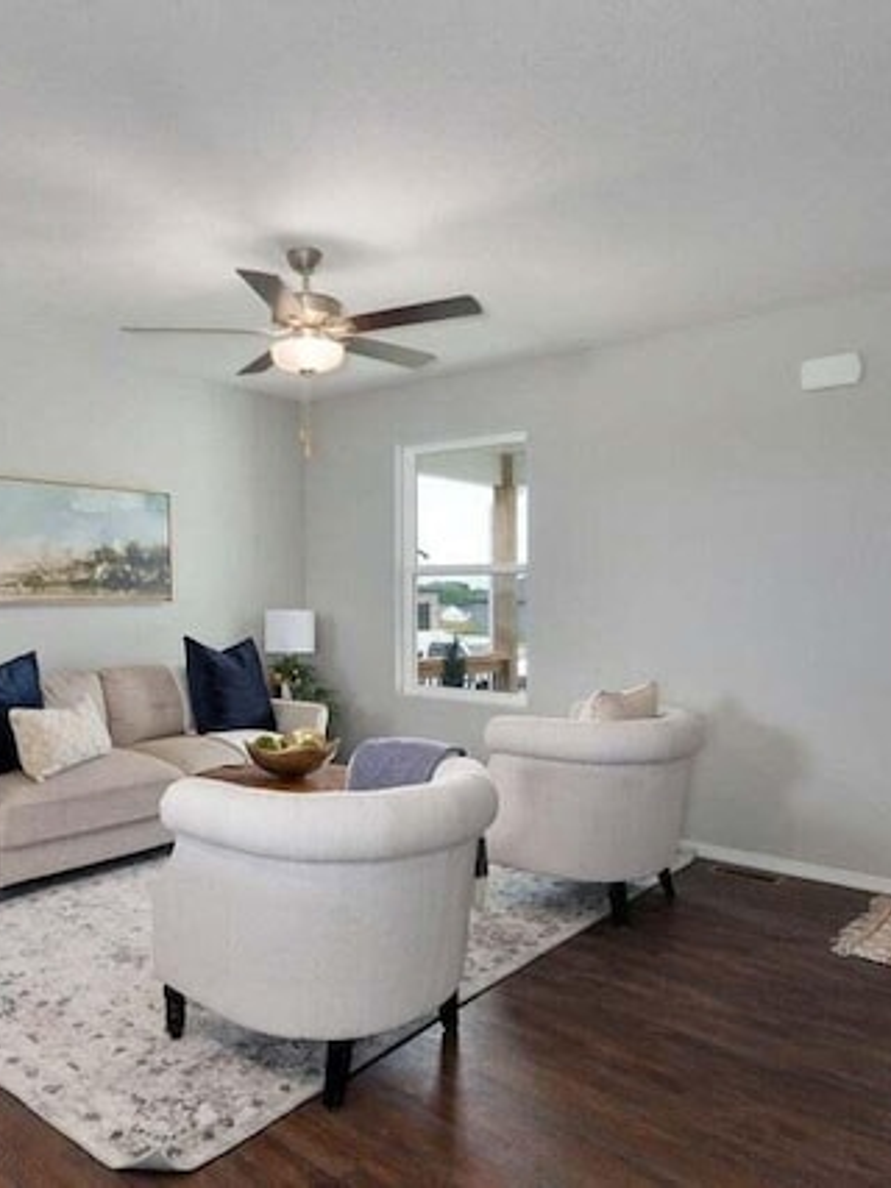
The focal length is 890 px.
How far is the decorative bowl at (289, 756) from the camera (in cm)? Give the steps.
Opposite edges: (246, 753), (334, 746)
True size ≈ 30.4 cm
Apparent size = √((334 - 246)² + (753 - 746)²) = 88 px
Depth = focal length · true size / apparent size = 890 · 30.4 / 88 = 307.5 cm
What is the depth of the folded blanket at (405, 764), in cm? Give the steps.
Opposite edges: (350, 755), (465, 755)
True size ≈ 34.4 cm
Apparent size = 465 - 350 = 115 px
Depth = focal length · true size / apparent size = 890 · 34.4 / 115 = 266.2 cm
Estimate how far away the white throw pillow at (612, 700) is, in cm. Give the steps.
Opposite edges: (574, 711), (659, 698)
True size ≈ 33.1 cm
Apparent size = √((659 - 574)² + (711 - 698)²) = 86 px
Depth = focal length · true size / apparent size = 890 · 33.1 / 86 = 342.5 cm
